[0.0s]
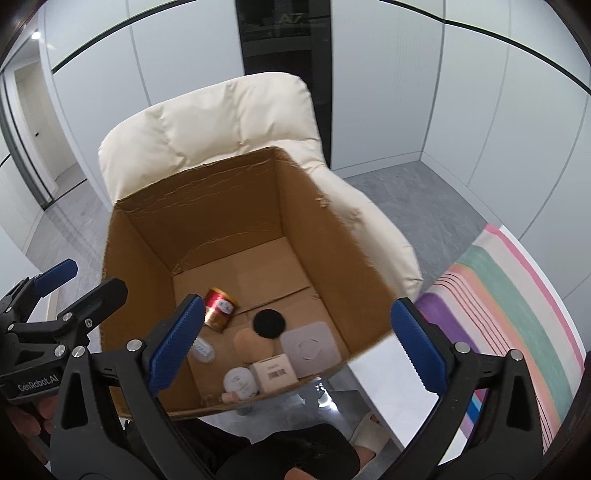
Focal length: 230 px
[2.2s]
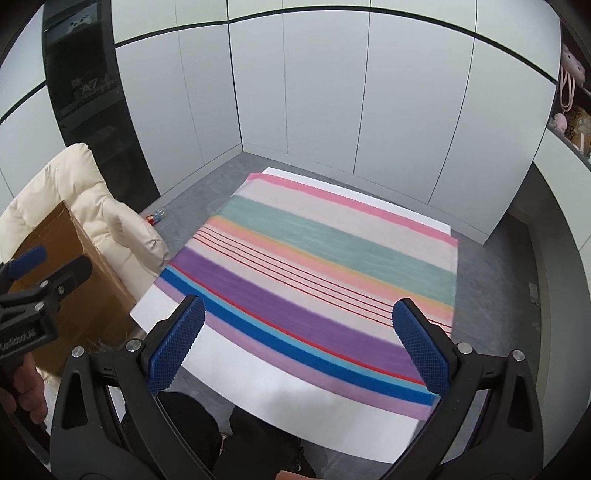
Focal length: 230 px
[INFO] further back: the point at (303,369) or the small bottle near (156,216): small bottle near (156,216)
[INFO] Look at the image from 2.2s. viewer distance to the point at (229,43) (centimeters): 102
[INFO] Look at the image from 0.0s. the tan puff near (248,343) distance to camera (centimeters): 32
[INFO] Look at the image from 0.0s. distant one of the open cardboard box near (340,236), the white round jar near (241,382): white round jar
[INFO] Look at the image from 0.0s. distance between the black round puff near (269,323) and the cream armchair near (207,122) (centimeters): 42
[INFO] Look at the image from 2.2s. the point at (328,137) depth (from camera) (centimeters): 118
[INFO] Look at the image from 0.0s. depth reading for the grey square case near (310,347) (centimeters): 31
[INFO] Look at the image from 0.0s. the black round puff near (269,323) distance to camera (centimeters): 34
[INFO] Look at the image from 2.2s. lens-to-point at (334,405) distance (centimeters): 25
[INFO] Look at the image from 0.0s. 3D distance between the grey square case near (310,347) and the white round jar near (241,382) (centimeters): 12
